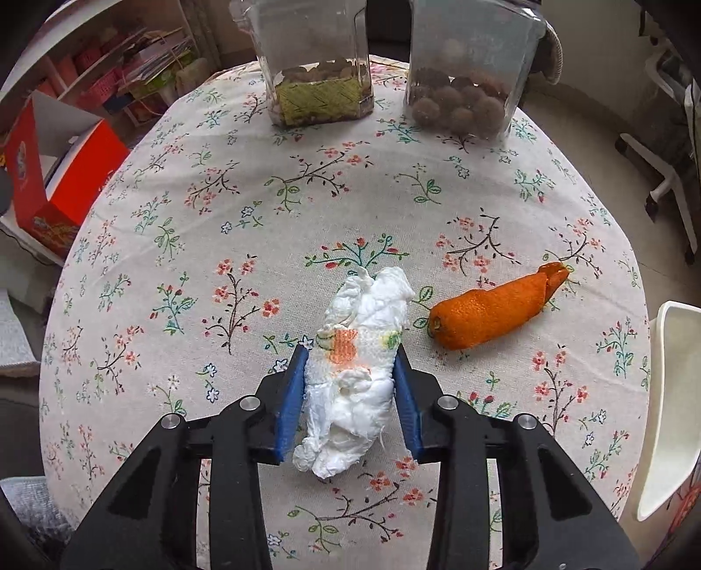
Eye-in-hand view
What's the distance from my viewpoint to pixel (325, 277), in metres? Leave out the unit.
0.151
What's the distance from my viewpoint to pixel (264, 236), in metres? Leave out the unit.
0.165
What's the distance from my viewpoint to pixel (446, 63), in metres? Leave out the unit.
0.133
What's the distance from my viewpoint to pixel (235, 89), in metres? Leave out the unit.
0.236
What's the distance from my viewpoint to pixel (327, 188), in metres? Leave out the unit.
0.174
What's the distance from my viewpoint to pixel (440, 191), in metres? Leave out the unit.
0.166
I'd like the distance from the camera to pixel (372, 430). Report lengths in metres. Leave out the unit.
0.090
